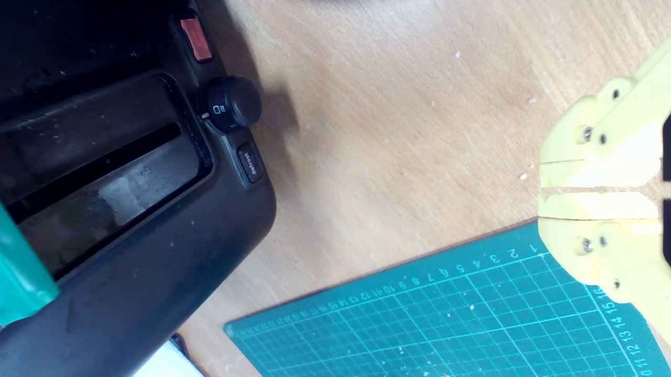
**Question:** What is the depth value of the spot at pixel (467, 99)?
**Answer:** 0.257 m.

**Question:** From where this photo was taken, how far away is the spot at pixel (88, 255)?
**Answer:** 0.189 m.

**Question:** Range to the spot at pixel (517, 242)?
**Answer:** 0.288 m.

**Question:** How far is the spot at pixel (75, 287) from where the picture was taken?
**Answer:** 0.183 m.

**Question:** When you look at this picture and think about how far things are from the camera, which would you say is nearer, the spot at pixel (383, 22) or the spot at pixel (520, 307)?
**Answer:** The spot at pixel (383, 22).

**Question:** How far does the camera sit from the spot at pixel (415, 318)?
**Answer:** 0.368 m.

